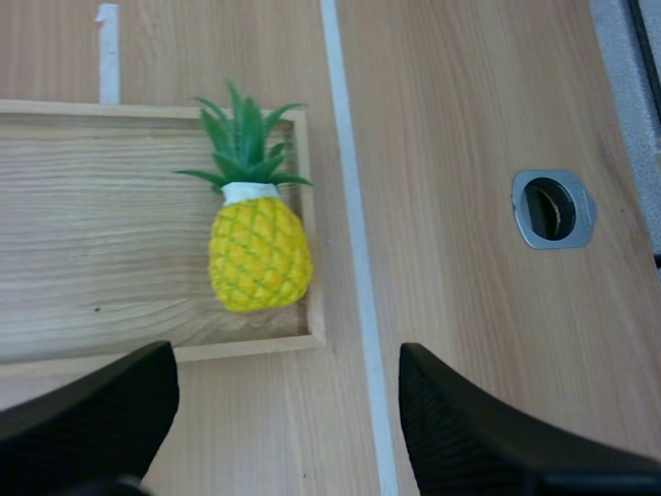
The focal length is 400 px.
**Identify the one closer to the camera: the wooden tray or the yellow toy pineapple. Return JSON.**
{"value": "yellow toy pineapple"}

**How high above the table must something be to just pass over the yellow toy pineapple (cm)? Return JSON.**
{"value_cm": 7.2}

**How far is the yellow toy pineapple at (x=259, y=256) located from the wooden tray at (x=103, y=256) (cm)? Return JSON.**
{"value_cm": 10.8}

